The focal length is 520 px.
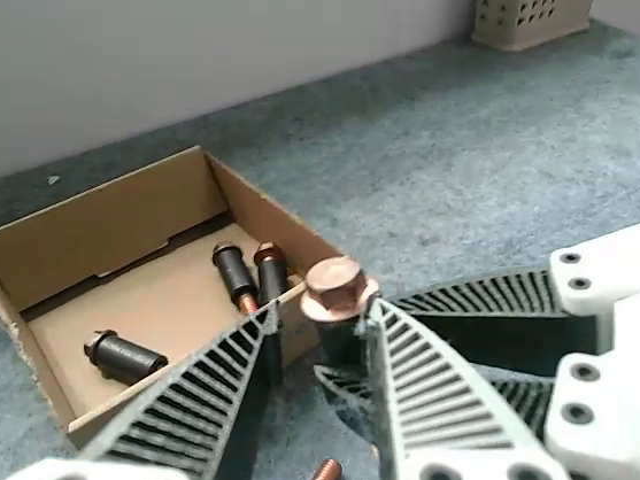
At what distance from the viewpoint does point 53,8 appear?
15.39 inches

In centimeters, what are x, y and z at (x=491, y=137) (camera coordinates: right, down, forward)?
(15.0, -9.0, 46.0)

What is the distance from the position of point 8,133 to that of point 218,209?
0.207 meters

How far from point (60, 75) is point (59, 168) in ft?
0.251

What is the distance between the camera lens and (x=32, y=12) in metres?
0.385

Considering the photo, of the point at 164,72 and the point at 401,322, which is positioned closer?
the point at 401,322

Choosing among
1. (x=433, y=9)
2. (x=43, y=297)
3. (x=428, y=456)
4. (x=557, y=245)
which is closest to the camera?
(x=428, y=456)

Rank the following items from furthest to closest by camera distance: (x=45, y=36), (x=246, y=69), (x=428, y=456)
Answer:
(x=246, y=69)
(x=45, y=36)
(x=428, y=456)

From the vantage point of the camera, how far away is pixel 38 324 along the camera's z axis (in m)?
0.302

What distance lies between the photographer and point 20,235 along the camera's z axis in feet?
0.967

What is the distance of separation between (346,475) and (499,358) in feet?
0.412

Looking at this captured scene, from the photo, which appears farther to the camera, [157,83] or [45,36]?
[157,83]

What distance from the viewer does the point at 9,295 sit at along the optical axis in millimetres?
297

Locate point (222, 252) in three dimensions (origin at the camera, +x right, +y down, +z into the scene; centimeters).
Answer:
(-6.2, 0.8, 32.5)

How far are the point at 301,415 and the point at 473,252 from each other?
0.532 feet

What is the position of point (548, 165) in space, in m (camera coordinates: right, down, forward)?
(0.184, -0.060, 0.423)

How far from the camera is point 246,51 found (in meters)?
0.492

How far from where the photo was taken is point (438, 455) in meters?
0.077

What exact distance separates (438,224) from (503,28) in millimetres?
353

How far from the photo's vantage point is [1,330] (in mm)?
303

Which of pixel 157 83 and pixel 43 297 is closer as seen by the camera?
pixel 43 297

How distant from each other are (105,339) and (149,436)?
0.204 m

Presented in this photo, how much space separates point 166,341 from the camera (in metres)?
0.291
